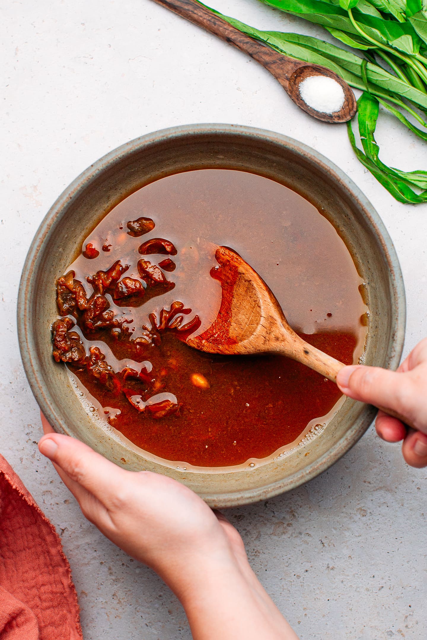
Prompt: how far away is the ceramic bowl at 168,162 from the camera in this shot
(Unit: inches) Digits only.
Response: 15.2

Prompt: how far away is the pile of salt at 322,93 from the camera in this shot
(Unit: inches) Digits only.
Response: 15.9

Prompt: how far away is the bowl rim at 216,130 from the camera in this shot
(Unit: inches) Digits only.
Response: 14.1

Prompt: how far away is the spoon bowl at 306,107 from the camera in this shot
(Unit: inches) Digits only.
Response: 15.8

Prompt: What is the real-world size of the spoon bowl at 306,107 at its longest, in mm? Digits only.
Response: 52

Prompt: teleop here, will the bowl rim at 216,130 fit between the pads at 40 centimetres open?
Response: yep

